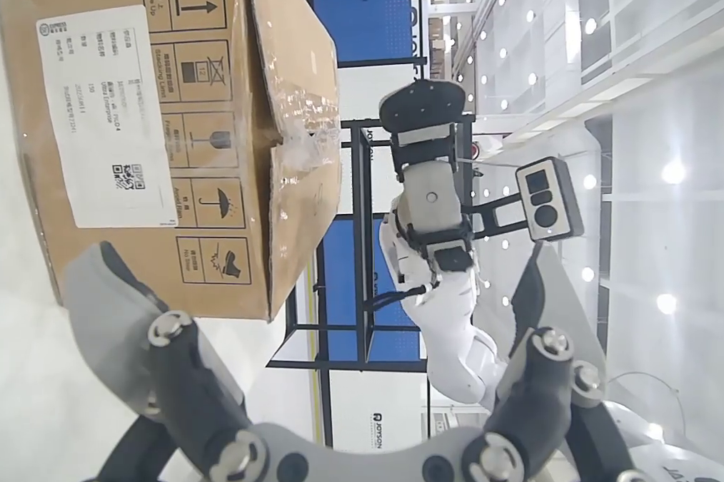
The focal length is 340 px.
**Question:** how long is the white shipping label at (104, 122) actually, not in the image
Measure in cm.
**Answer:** about 12.7 cm

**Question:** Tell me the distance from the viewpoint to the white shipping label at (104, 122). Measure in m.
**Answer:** about 0.198 m

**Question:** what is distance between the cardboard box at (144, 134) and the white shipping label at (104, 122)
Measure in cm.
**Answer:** about 2.6 cm

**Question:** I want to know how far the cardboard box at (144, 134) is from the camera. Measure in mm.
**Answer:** about 198 mm

